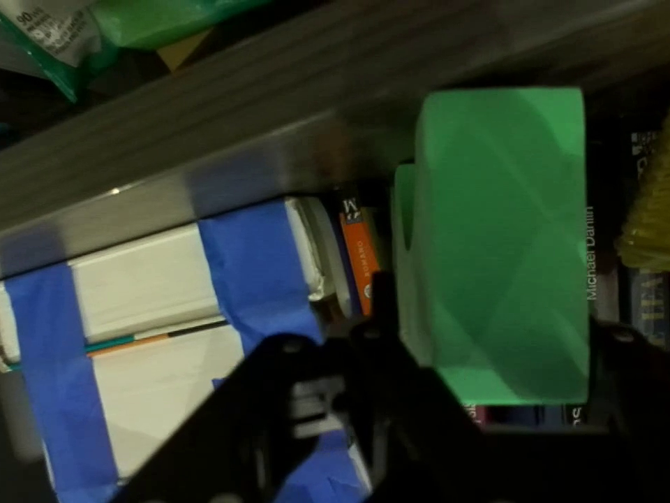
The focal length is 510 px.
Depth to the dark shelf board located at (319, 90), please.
About 12 centimetres.
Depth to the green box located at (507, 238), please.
About 11 centimetres.
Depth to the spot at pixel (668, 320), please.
About 25 centimetres.
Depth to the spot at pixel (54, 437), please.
About 30 centimetres.
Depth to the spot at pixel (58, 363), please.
About 30 centimetres.
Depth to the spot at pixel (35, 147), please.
About 17 centimetres.
